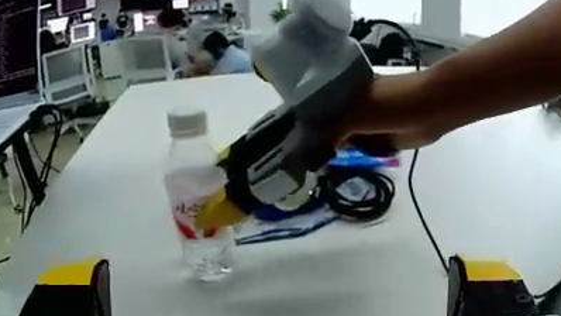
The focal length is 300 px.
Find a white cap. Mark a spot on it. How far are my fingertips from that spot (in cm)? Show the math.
Where the fingertips would meet: at (262, 251), depth: about 12.4 cm
White cap: at (186, 120), depth: about 23.2 cm
Ahead = object depth - fingertip depth = 23.2 - 12.4 = 10.8 cm
Right of the fingertips: about -6.3 cm
Down from the fingertips: about -6.3 cm
Total distance = sqrt(ahead^2 + right^2 + down^2) = sqrt(10.8^2 + (-6.3)^2 + (-6.3)^2) = 14.0 cm
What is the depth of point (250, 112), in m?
0.756
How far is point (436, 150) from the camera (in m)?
0.534
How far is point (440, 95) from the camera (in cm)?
18.2
